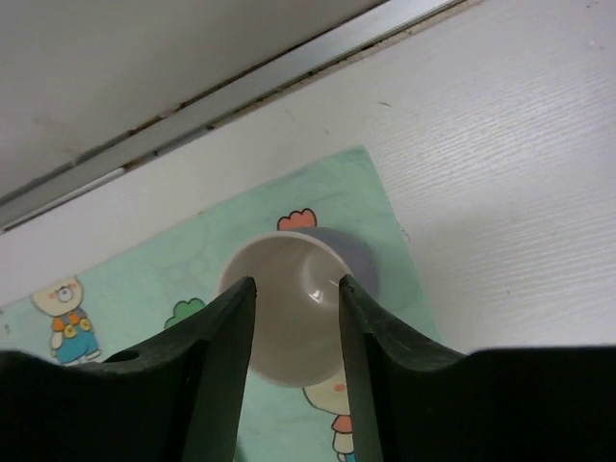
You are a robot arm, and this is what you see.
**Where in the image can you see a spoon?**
The camera can't see the spoon from here.

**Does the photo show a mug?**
Yes

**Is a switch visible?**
No

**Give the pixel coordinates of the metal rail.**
(241,91)

